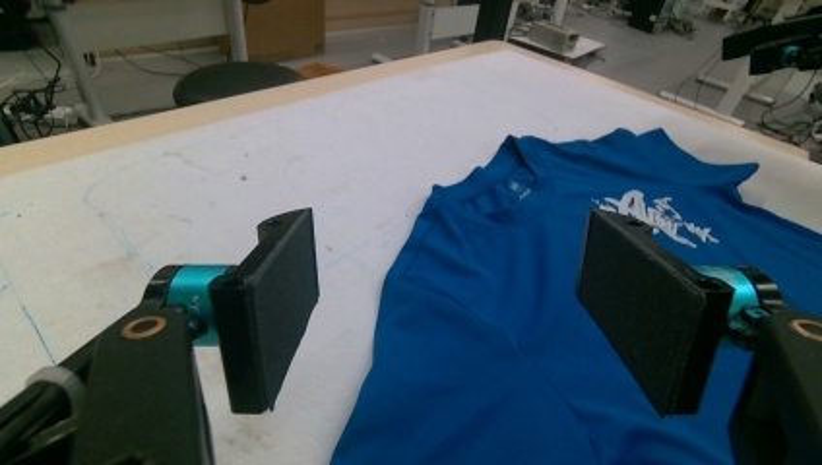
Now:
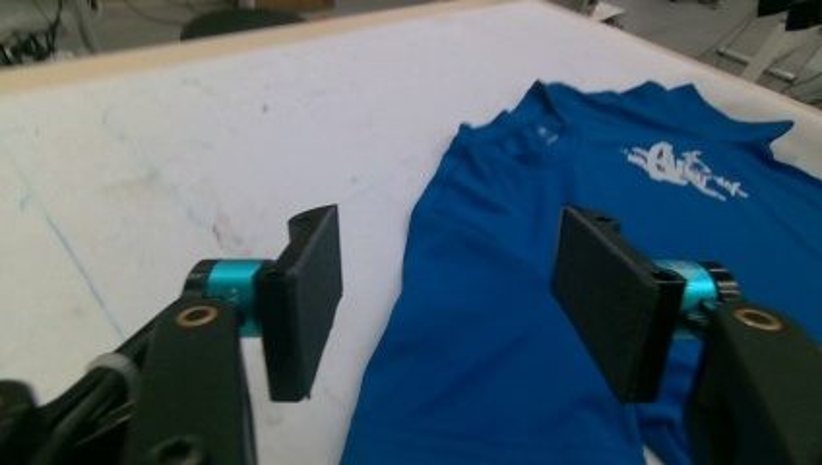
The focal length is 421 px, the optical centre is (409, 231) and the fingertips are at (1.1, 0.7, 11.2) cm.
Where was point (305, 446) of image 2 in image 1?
out of view
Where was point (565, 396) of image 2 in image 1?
out of view
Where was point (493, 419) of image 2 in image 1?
out of view
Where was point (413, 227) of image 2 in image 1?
[385, 297]
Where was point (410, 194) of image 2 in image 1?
[382, 261]
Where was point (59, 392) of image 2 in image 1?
out of view
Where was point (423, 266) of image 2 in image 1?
[394, 338]
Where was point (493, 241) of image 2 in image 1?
[463, 308]
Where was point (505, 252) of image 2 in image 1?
[475, 320]
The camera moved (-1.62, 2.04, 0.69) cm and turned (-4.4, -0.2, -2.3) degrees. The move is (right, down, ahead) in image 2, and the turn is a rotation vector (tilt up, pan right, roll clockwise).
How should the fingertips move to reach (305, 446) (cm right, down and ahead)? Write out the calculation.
Same point in image 1: out of view, so can't triangulate
Depth ≈ 14.6 cm
Right of the camera = (x − centre x) × depth / focal length = (305 − 409) × 14.6 / 421 = -3.6 cm
Down from the camera = (y − centre y) × depth / focal length = (446 − 231) × 14.6 / 421 = 7.5 cm
From the fingertips = (right, down, depth) − fingertips = (-3.6, 7.5, 14.6) − (1.1, 0.7, 11.2) = (-4.7, 6.8, 3.4) cm
Would the fingertips close on that exact spot? no
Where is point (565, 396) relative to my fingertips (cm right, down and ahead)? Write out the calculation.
Same point in image 1: out of view, so can't triangulate
Depth ≈ 17.6 cm
Right of the camera = (x − centre x) × depth / focal length = (565 − 409) × 17.6 / 421 = 6.5 cm
Down from the camera = (y − centre y) × depth / focal length = (396 − 231) × 17.6 / 421 = 6.9 cm
From the fingertips = (right, down, depth) − fingertips = (6.5, 6.9, 17.6) − (1.1, 0.7, 11.2) = (5.4, 6.2, 6.4) cm
Would the fingertips close on that exact spot? no
